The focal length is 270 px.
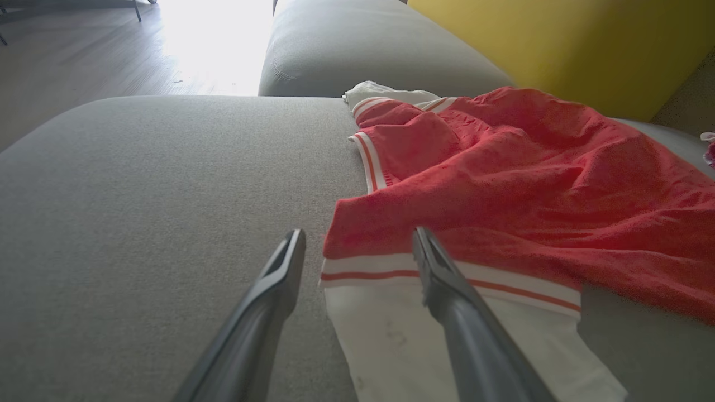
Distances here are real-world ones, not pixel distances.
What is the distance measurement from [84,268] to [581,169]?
1.165ft

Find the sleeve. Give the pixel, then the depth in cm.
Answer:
(391, 335), 13.9 cm

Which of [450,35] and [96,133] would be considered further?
[450,35]

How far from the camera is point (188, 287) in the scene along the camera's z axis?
0.475ft

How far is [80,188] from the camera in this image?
0.636ft

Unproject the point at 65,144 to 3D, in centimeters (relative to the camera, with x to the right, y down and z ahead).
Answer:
(-26.6, -4.5, 23.8)

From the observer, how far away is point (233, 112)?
0.29 meters

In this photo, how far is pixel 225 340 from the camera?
6.2cm

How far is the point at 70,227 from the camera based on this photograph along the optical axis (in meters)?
0.17

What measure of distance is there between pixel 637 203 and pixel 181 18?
89.72 inches

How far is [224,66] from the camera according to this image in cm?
124.4

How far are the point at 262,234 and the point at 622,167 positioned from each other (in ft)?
0.98

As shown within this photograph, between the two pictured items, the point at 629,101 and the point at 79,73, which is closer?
the point at 629,101

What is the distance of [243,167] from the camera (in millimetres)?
217

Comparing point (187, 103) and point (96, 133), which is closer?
point (96, 133)

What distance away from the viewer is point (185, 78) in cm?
111.4

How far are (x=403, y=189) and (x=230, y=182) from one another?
0.431ft

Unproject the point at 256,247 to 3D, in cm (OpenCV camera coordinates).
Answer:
(-6.0, 3.3, 16.6)
